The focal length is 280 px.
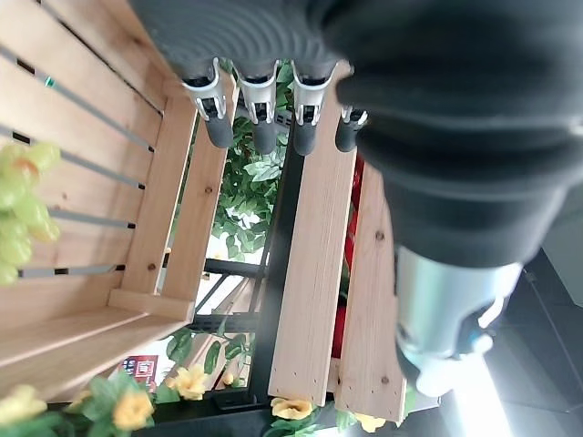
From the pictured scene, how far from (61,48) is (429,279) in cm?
42.4

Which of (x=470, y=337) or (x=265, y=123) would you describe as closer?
(x=470, y=337)

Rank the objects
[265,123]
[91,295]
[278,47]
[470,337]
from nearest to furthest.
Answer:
[278,47]
[470,337]
[265,123]
[91,295]

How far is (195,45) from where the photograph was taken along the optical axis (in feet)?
0.25

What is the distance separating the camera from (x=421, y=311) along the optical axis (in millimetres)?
99

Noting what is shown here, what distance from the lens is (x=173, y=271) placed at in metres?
0.48

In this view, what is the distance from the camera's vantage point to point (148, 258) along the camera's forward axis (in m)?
0.47

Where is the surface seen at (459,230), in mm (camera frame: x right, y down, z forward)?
(39, -1, 69)

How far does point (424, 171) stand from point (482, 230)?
0.02 meters

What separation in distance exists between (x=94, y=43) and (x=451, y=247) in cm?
45.8

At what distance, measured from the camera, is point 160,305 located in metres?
0.46

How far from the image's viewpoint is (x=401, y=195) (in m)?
0.07

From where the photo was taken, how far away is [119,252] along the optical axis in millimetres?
452

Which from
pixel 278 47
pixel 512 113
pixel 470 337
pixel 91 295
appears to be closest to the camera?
pixel 512 113

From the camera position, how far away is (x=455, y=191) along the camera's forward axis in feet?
0.21

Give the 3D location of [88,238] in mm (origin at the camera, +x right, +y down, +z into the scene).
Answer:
(-283, 5, 387)

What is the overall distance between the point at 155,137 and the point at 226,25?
1.619 feet

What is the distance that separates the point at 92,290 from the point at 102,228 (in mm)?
92

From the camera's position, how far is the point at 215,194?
489mm

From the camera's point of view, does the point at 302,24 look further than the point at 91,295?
No

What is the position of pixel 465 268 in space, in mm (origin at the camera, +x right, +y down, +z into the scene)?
(44, 9, 75)

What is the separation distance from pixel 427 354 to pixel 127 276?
1.599 ft
